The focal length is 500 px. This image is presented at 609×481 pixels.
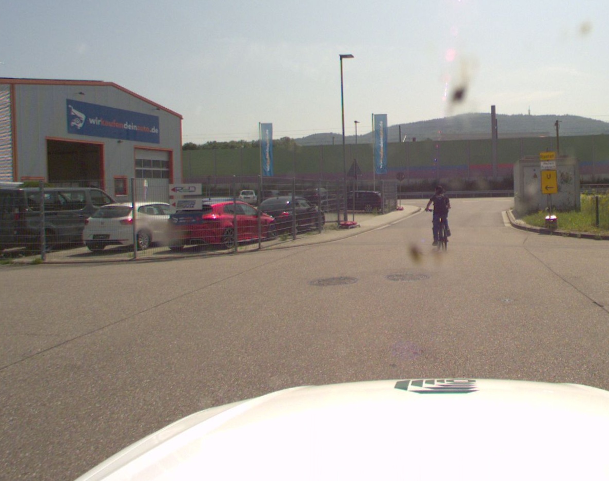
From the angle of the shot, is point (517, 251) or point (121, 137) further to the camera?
point (121, 137)

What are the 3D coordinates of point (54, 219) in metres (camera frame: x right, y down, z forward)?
(-7.21, -0.75, 17.52)

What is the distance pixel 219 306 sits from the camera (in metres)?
7.23

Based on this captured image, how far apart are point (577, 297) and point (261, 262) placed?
718 cm

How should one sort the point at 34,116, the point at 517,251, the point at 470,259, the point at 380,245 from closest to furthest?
the point at 470,259 < the point at 517,251 < the point at 380,245 < the point at 34,116

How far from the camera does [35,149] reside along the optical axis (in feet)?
106

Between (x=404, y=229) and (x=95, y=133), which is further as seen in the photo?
(x=95, y=133)

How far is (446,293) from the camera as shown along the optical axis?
710 cm

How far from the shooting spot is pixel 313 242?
1635 cm

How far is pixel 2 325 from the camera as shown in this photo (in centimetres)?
725

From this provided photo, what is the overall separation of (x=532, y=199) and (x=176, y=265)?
18.2 m

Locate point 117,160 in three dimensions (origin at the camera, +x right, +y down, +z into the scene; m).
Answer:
(-11.97, -5.48, 37.53)

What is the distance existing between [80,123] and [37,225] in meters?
19.8

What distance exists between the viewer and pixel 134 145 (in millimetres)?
38846

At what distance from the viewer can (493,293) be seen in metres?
6.93

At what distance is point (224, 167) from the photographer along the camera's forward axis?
70.0 meters

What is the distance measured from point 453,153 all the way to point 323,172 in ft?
55.3

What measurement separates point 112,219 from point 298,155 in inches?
1997

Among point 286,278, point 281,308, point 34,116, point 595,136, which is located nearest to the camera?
point 281,308

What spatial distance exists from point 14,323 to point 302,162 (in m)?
59.4

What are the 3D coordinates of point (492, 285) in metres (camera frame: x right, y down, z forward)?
(2.92, 0.72, 7.35)

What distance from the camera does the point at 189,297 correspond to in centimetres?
810
